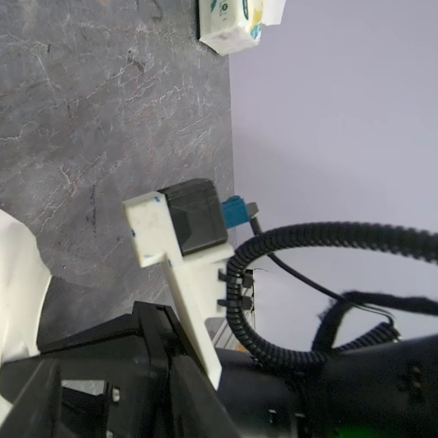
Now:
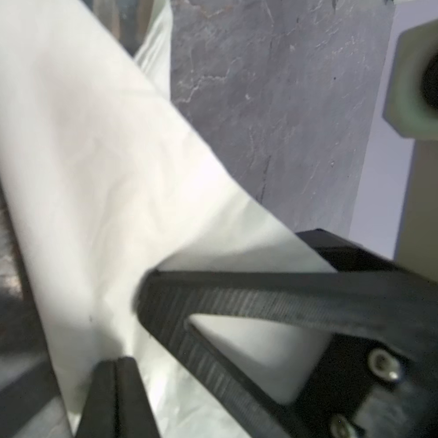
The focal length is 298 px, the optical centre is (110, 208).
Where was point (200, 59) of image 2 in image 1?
out of view
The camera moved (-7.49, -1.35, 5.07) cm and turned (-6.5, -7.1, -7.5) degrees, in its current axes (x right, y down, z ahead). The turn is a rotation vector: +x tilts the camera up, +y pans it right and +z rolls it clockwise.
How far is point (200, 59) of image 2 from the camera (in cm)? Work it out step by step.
Same point in image 1: out of view, so can't triangulate
Estimated depth ~ 11.3 cm
